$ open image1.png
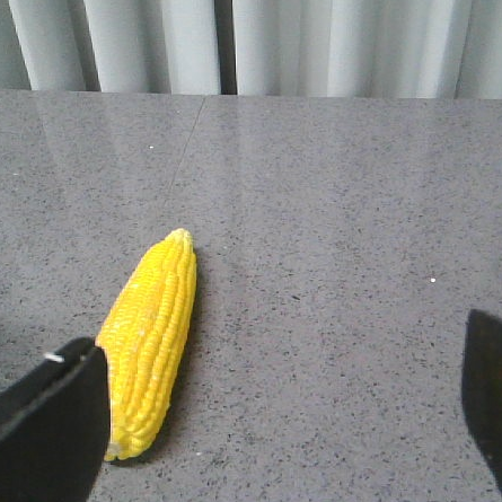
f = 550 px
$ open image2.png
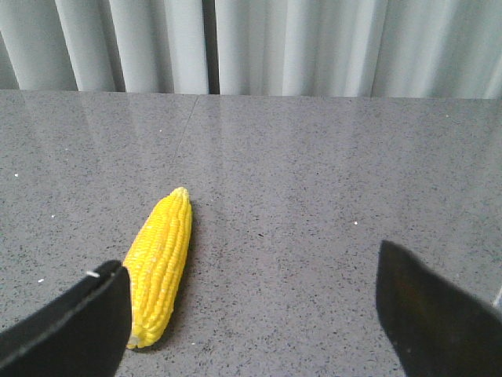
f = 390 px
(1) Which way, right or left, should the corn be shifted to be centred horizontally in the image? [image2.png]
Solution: Right.
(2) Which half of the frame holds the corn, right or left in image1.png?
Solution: Left.
